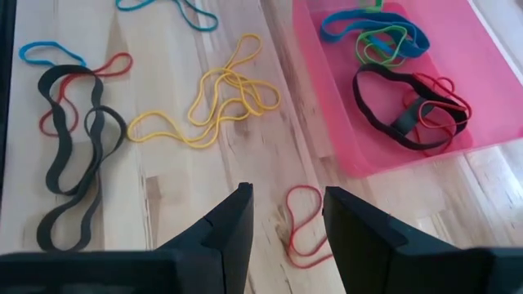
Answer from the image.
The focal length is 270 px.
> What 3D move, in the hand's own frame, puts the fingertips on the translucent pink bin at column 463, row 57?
Right by 0.229 m, up by 0.046 m, forward by 0.244 m.
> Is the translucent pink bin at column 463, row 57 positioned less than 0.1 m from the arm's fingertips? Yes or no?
No.
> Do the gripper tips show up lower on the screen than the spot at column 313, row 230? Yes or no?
No.
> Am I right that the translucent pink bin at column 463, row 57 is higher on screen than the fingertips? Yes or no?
Yes.
